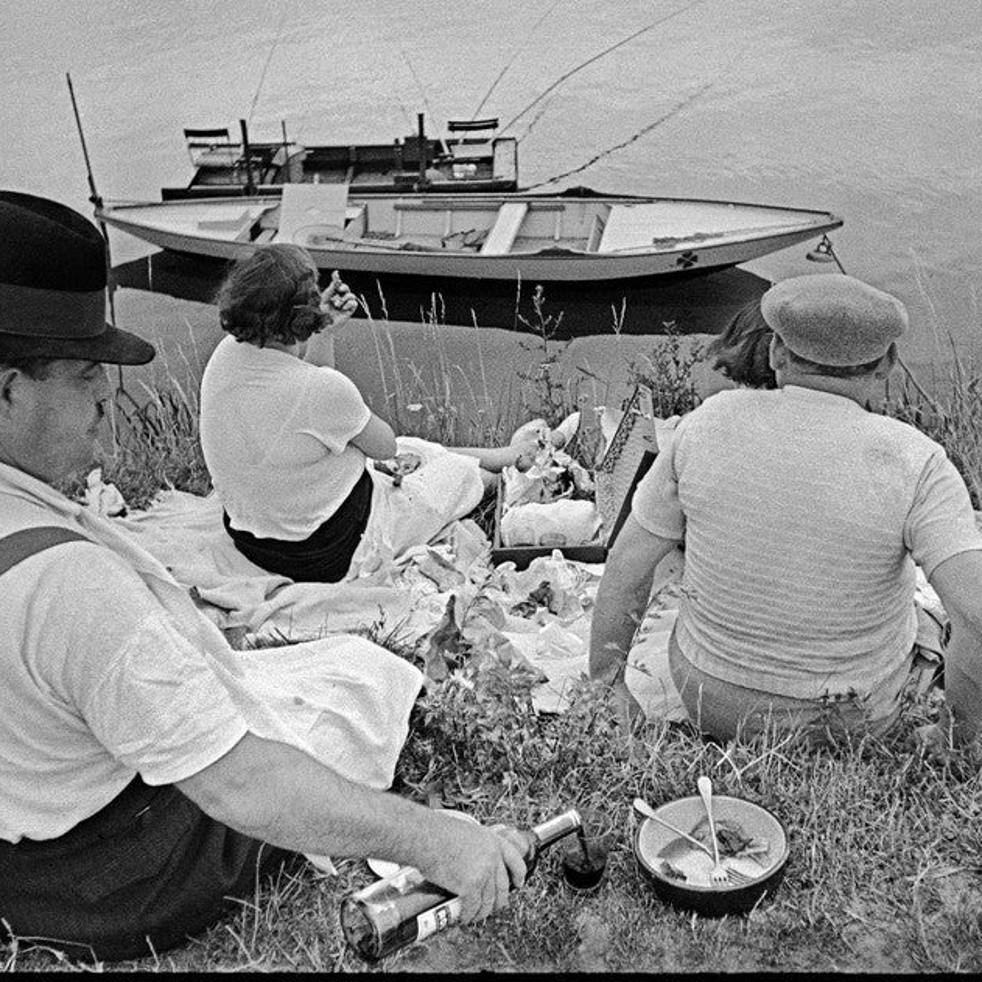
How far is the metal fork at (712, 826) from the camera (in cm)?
235.4
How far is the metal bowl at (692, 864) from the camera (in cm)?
231.2
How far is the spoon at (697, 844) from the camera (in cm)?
238.7
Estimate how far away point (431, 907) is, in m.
1.89
